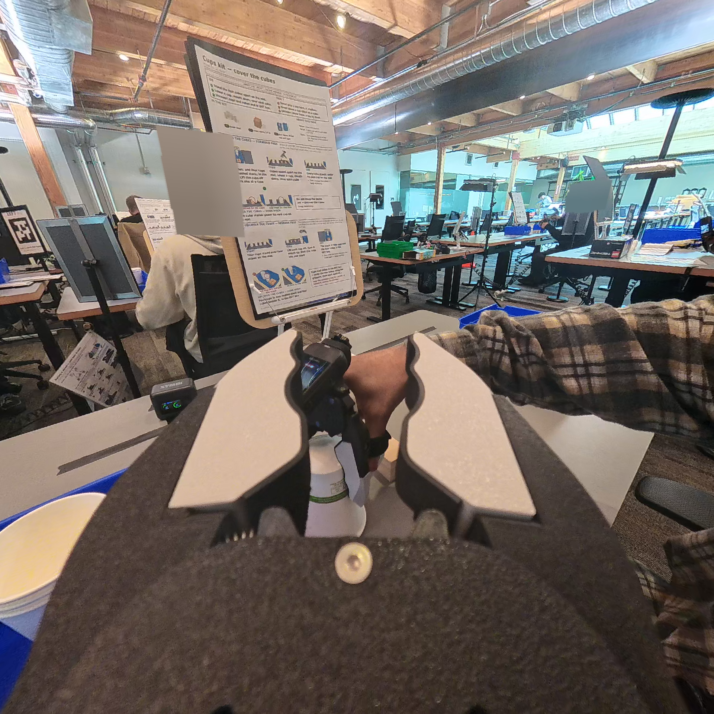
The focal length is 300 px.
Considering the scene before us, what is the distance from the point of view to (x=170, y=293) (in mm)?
1235

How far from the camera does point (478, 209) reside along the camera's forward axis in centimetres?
430.7

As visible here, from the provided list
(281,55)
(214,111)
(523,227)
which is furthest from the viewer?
(281,55)

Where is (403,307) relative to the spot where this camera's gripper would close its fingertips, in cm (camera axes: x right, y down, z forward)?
(58.2, -60.8, 361.5)

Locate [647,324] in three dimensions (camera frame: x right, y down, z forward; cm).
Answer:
(26.7, -3.0, 27.5)

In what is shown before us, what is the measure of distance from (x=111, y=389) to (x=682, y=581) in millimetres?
2023

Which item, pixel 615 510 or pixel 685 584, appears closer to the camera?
pixel 685 584

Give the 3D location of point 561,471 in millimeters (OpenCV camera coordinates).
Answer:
(47, 27, 69)

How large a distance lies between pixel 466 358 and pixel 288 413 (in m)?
0.256

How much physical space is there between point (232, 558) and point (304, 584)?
13 millimetres

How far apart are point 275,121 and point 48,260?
8.787 feet

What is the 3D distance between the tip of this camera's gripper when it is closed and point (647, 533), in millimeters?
1572

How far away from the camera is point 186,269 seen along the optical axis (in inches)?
47.33

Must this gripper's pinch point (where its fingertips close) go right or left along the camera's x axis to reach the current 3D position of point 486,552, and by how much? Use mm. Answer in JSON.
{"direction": "right", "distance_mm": 23}

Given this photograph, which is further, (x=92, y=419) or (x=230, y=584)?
(x=92, y=419)

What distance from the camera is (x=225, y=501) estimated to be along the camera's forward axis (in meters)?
0.061

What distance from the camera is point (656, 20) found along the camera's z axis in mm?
2763

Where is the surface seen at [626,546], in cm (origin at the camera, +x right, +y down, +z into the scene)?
(95.5, 67.1, 106.1)

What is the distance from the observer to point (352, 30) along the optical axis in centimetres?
413.3

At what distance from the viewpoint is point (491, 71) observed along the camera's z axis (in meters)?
3.788

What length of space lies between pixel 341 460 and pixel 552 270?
516.3 cm

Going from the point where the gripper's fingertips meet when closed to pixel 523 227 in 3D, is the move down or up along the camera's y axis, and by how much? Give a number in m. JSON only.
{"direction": "up", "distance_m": 1.738}

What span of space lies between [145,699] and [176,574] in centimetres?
1.3

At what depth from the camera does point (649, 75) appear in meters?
4.707

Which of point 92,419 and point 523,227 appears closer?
point 92,419

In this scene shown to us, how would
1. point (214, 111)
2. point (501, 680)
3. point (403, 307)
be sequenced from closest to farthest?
point (501, 680) → point (214, 111) → point (403, 307)

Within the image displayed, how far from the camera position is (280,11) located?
3.676 metres
